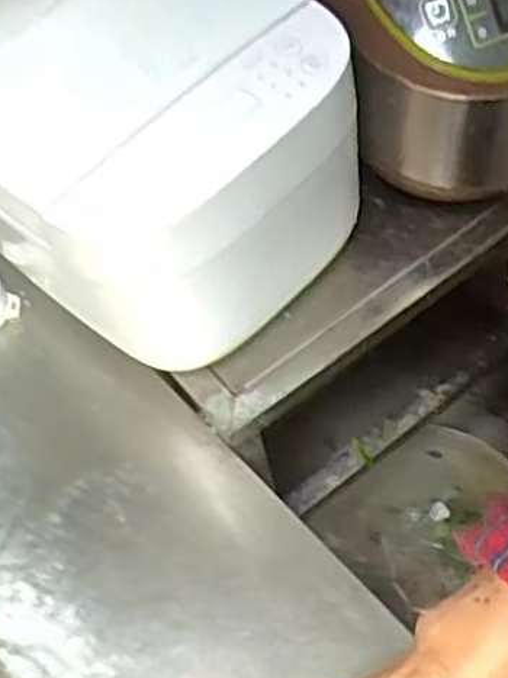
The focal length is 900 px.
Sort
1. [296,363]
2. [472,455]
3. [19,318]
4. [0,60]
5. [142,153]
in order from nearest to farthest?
[142,153] < [0,60] < [296,363] < [19,318] < [472,455]

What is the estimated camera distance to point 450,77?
0.603 m

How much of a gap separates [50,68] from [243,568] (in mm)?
353

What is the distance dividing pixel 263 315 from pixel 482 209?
0.713ft

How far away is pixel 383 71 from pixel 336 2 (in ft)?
0.201

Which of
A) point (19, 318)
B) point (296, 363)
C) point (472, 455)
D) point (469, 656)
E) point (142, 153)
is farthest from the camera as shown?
point (472, 455)

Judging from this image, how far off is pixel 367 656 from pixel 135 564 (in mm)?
180

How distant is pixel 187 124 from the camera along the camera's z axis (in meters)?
0.576

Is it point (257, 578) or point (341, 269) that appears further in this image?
point (341, 269)

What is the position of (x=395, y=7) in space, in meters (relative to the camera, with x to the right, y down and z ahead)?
(0.094, -0.212, 0.606)

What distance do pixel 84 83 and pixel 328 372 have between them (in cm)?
26.6

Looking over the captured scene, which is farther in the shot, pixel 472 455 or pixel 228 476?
pixel 472 455

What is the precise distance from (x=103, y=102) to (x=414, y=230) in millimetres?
290

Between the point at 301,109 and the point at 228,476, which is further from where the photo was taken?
the point at 228,476

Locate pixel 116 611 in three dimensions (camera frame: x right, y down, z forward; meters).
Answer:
(-0.096, 0.191, 0.623)

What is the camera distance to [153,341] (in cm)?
64.5

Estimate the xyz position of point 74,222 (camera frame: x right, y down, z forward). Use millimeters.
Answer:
(-103, -65, 552)

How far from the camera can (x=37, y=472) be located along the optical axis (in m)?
0.695

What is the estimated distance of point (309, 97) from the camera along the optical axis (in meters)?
0.580

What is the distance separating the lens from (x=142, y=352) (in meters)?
0.658

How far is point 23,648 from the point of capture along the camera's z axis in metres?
0.616

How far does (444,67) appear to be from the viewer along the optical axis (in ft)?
1.974

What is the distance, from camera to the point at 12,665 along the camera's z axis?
24.04 inches
